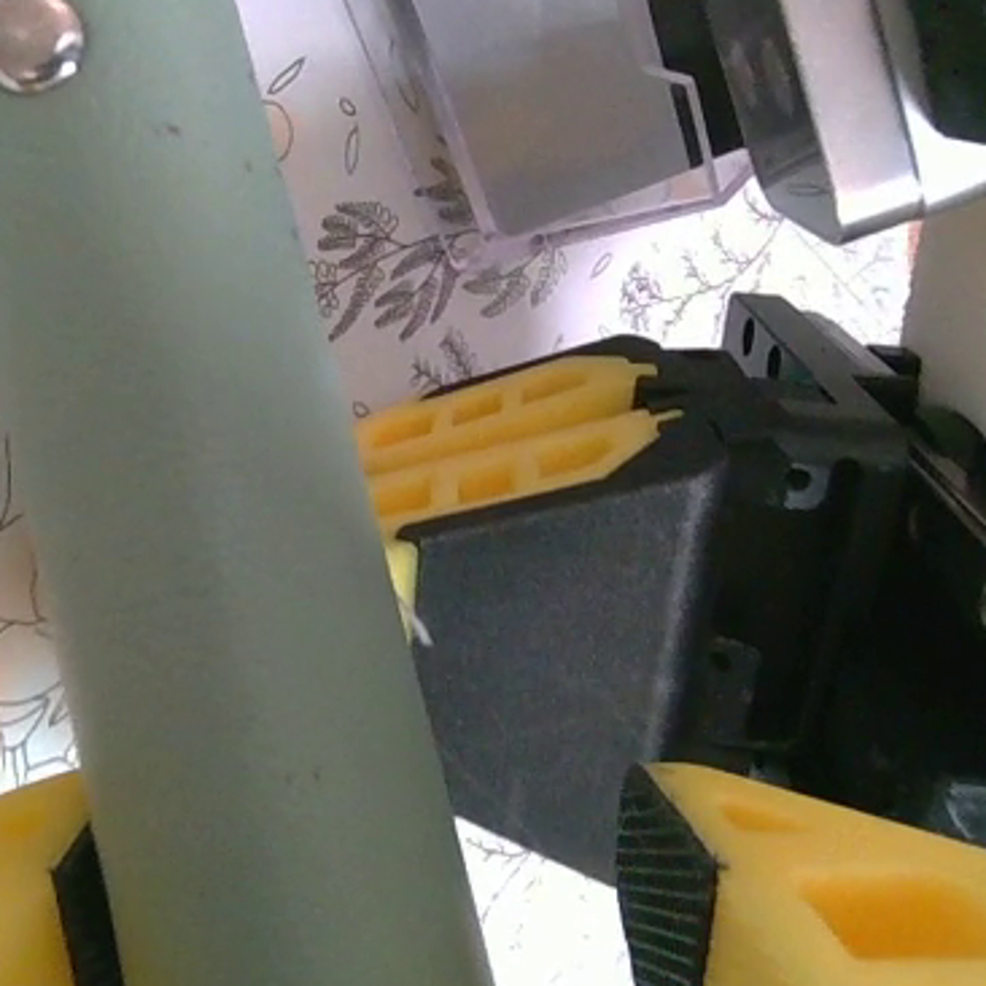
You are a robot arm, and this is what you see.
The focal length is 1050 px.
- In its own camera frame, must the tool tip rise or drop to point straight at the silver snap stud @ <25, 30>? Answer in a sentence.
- Shift up, then it points at the silver snap stud @ <25, 30>.
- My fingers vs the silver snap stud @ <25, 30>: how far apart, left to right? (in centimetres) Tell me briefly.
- From here, 2.4 cm left.
